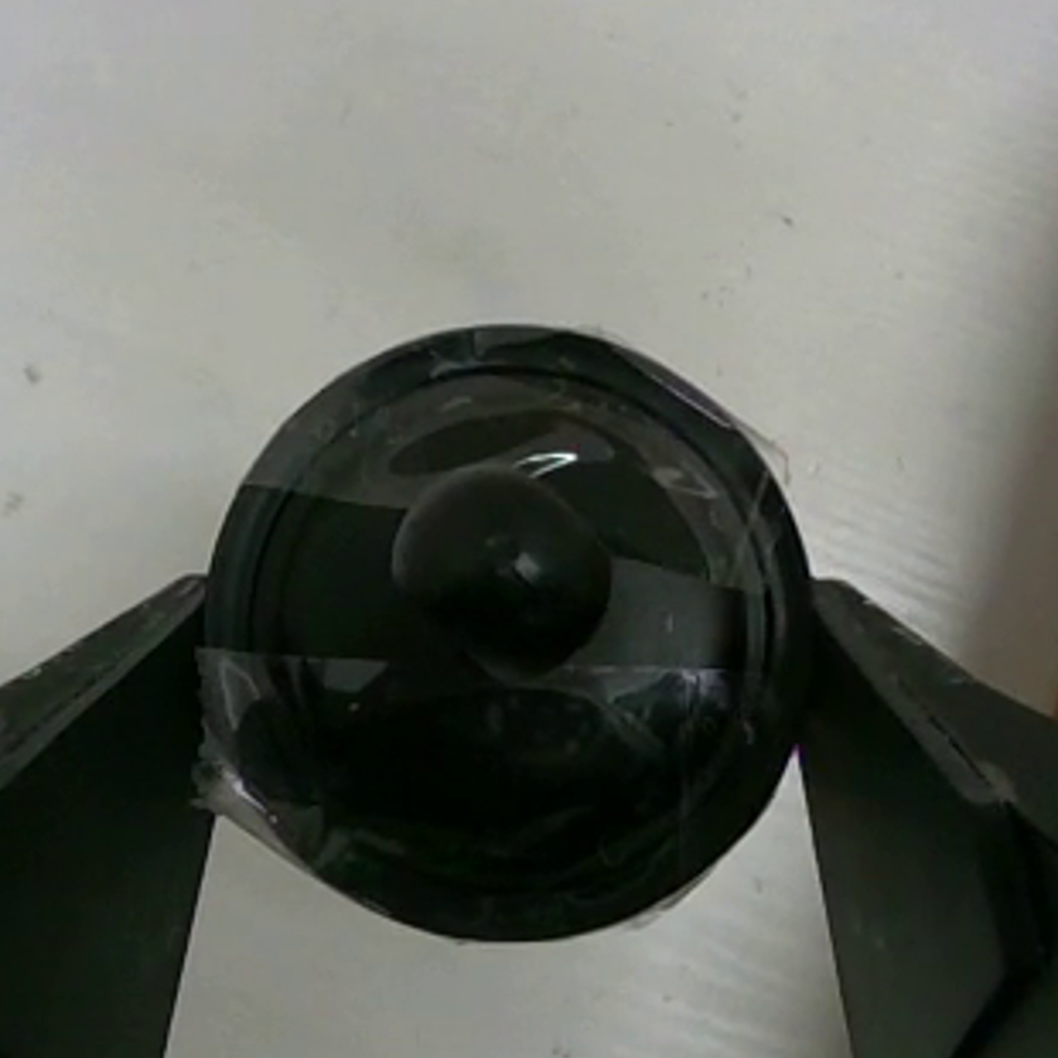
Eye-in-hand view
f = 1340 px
Not the length, the width: how wide is the black-capped bottle @ (503, 564), in m? -> ~0.059 m.
